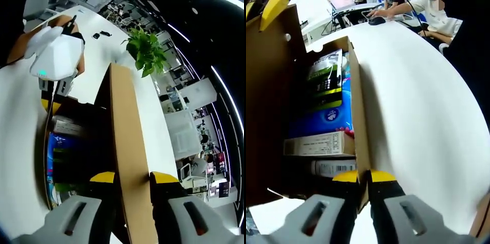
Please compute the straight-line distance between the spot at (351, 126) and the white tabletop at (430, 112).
Roughly 147 mm

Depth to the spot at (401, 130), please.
Roughly 175 mm

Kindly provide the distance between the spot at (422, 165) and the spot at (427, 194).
Roughly 52 mm

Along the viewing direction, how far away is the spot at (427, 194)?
Roughly 126 mm

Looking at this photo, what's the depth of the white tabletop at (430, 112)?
Roughly 175 mm

